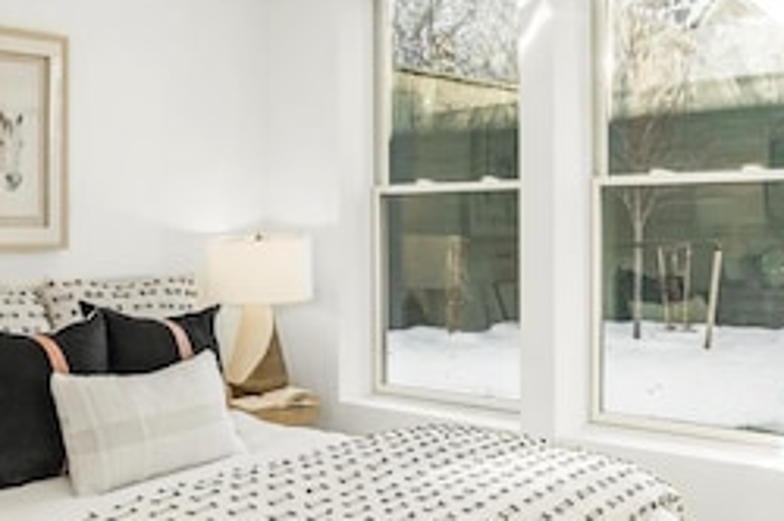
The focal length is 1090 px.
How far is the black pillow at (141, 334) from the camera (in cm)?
312.3
